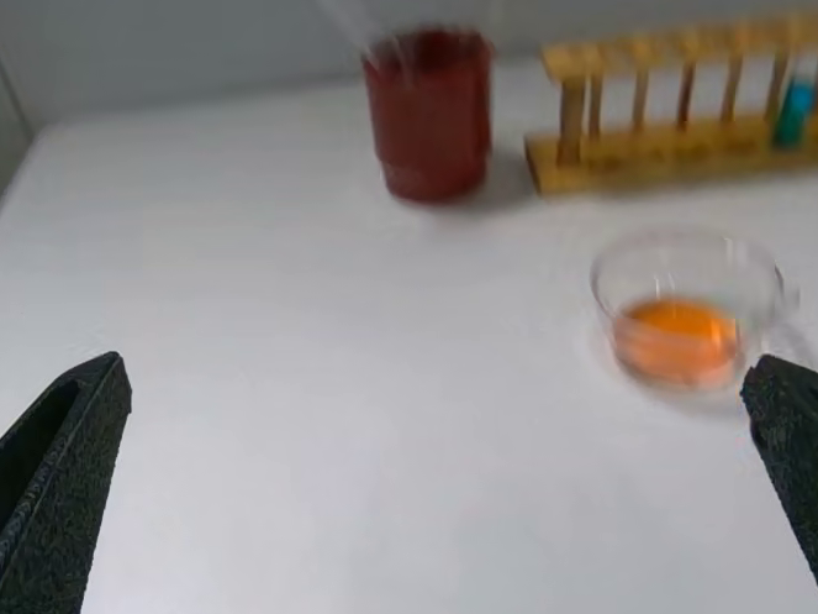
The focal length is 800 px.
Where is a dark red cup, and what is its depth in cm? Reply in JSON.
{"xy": [415, 78], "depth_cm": 46.0}
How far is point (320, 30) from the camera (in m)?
0.653
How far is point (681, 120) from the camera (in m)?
0.516
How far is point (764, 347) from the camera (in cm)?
39.7
